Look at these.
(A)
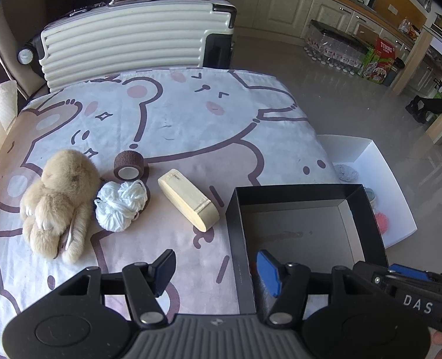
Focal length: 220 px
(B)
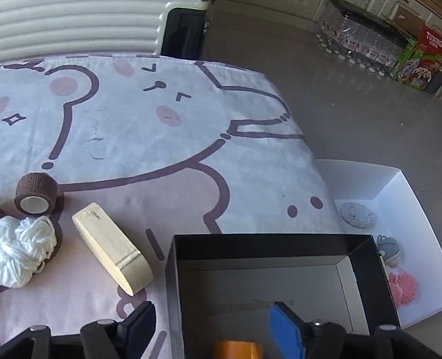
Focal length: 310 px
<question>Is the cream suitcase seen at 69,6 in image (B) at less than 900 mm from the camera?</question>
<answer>Yes</answer>
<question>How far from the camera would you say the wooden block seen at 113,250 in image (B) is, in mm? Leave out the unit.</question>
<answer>235</answer>
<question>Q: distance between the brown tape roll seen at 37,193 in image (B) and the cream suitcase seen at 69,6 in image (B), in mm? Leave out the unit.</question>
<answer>340</answer>
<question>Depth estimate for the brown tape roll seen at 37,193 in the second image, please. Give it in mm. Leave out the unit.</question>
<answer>255</answer>
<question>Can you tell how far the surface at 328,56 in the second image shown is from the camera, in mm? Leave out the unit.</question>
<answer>1271</answer>
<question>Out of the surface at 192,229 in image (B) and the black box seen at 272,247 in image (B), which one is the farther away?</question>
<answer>surface at 192,229 in image (B)</answer>
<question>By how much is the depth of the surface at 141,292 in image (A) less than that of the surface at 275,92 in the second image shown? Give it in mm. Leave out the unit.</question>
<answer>468</answer>
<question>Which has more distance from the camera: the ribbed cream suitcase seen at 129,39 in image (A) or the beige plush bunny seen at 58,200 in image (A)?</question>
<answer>ribbed cream suitcase</answer>
